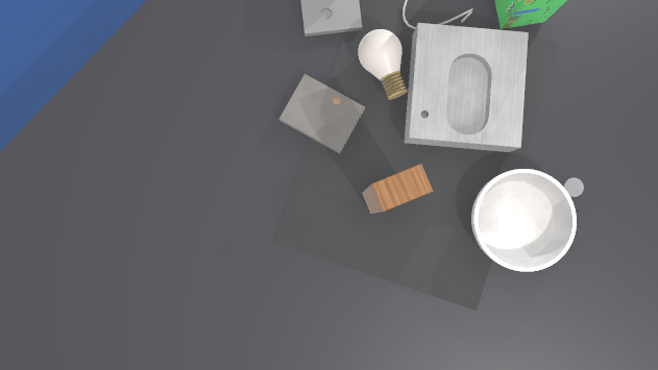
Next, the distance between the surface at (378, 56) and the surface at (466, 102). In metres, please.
0.122 metres
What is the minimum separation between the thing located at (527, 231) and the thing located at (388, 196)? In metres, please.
0.075 metres
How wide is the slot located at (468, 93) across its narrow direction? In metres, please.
0.051 metres
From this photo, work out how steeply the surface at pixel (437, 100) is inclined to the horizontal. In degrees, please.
0°
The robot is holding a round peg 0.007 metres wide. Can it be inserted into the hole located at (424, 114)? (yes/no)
yes
